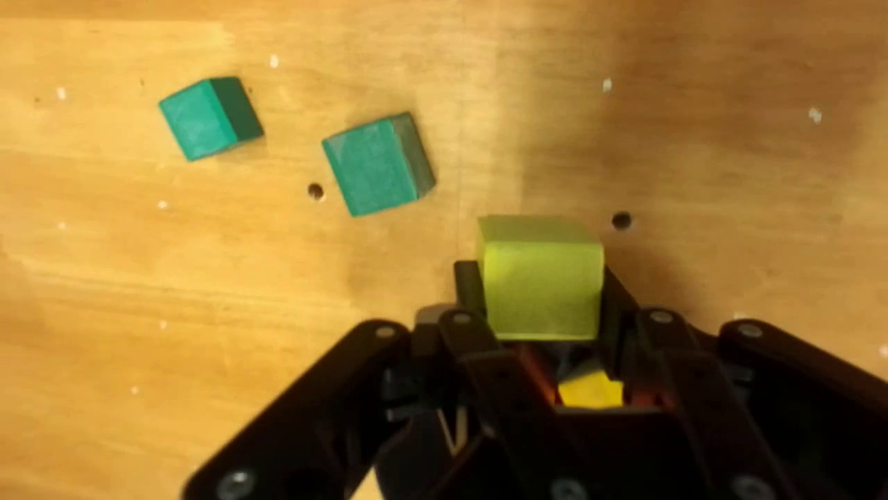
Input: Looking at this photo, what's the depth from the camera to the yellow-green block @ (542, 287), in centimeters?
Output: 15.0 centimeters
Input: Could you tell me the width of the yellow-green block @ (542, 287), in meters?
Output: 0.036 meters
